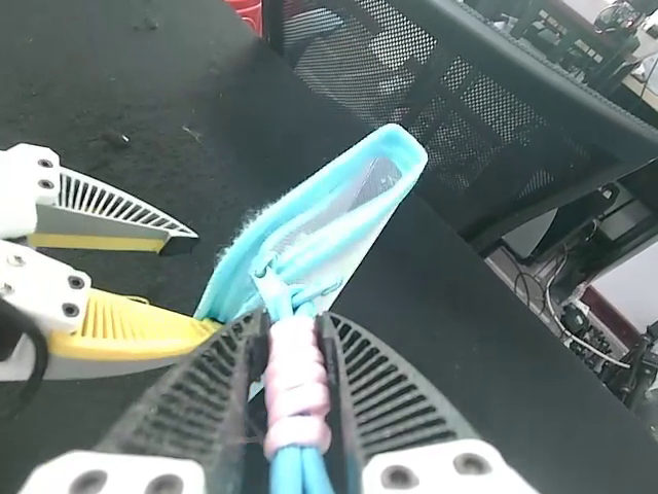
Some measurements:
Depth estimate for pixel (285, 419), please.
4.2in

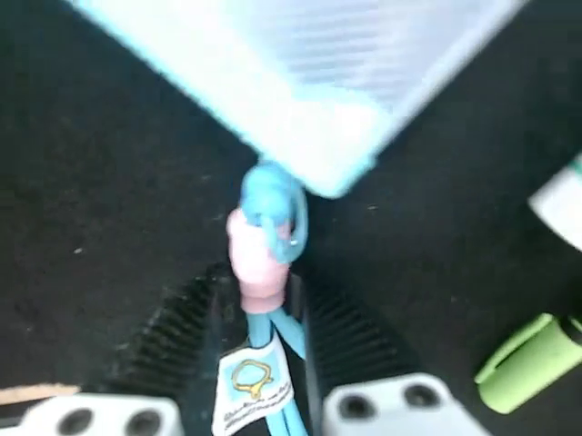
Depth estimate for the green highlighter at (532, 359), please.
4.9in

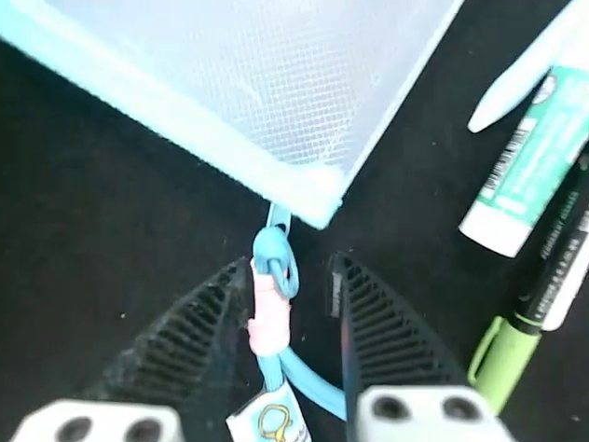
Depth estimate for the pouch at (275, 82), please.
5.6in

